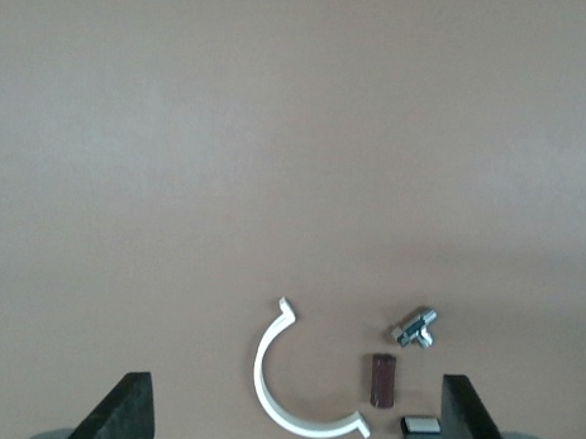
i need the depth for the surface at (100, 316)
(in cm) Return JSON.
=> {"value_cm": 61.3}
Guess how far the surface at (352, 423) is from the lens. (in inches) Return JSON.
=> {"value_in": 23.6}
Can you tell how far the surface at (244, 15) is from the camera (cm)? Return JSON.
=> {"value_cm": 58.5}
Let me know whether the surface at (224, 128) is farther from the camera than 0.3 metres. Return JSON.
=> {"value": true}
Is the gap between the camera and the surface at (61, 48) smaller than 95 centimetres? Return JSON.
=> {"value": true}
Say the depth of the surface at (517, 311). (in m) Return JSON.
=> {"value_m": 0.605}
